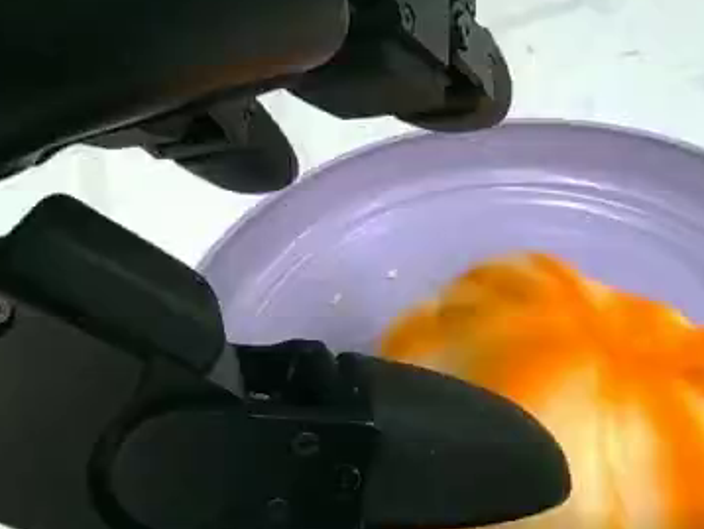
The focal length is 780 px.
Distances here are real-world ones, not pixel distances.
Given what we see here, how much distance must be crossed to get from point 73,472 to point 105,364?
1.4 cm

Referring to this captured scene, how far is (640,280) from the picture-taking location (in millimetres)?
246

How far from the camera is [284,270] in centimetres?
26.2

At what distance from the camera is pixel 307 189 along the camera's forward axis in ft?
0.881

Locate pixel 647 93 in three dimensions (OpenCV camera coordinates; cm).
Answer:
(12.8, -7.4, 33.1)

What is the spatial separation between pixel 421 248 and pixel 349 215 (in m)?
0.029

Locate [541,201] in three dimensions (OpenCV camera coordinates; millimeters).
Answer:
(67, -22, 273)

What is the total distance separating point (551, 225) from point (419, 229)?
1.79 inches

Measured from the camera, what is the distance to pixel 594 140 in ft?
0.879

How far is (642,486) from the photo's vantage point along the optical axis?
0.469 ft

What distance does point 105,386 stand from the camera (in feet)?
0.285

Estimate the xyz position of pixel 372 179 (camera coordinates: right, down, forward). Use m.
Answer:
(0.007, -0.030, 0.278)

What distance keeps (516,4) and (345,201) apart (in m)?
0.204

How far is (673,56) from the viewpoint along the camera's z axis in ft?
1.147

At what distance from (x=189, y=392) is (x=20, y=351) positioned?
19 mm

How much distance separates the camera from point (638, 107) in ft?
1.066

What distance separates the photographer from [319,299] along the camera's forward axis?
0.842 ft

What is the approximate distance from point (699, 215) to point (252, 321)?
14.8 centimetres
